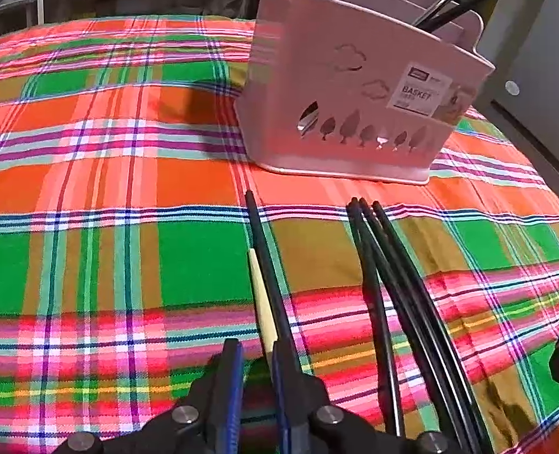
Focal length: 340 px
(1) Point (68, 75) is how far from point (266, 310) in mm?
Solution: 261
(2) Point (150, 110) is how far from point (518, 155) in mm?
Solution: 445
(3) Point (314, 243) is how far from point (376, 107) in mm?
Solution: 93
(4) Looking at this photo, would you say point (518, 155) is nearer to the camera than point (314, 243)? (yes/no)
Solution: no
